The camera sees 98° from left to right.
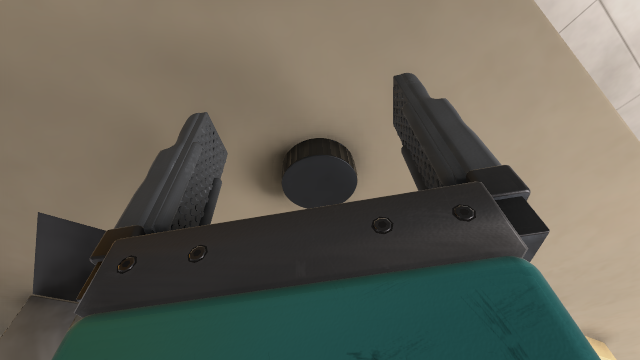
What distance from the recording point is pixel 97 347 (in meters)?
0.053

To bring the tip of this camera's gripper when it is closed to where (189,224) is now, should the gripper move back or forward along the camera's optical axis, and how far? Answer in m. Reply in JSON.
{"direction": "back", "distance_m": 0.039}

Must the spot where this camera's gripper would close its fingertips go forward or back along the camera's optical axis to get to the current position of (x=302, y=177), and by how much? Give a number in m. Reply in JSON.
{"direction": "forward", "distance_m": 0.066}

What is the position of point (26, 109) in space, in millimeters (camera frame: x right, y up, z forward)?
(-198, 48, 190)

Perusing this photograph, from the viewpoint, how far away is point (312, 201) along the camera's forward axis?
0.770ft

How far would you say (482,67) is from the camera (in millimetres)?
187

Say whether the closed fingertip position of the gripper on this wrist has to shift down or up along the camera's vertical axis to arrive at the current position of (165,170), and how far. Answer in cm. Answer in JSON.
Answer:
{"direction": "down", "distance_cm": 2.9}

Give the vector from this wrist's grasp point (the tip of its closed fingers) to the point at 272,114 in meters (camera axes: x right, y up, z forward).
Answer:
(-0.025, 0.014, 0.053)

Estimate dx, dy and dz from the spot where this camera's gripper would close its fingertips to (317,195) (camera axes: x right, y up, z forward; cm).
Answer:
(0.7, -4.6, 8.1)

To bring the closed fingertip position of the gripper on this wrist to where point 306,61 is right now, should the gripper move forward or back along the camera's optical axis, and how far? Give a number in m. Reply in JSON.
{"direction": "forward", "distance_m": 0.029}

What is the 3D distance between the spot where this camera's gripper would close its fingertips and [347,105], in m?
0.062

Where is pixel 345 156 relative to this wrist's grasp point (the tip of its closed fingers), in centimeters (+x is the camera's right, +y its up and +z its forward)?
(2.8, -1.5, 6.5)

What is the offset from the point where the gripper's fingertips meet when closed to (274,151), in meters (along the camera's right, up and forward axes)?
(-0.028, -0.010, 0.075)

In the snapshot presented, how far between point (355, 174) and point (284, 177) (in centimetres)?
5.5

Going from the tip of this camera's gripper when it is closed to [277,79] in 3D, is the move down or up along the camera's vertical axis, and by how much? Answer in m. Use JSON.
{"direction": "up", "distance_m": 0.033}

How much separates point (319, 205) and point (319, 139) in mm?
58

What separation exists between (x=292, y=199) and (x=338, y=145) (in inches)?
2.30

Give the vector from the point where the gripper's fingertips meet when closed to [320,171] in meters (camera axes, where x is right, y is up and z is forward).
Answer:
(0.009, -0.027, 0.063)

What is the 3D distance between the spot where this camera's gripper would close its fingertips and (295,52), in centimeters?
5.2

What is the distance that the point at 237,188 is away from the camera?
0.250m
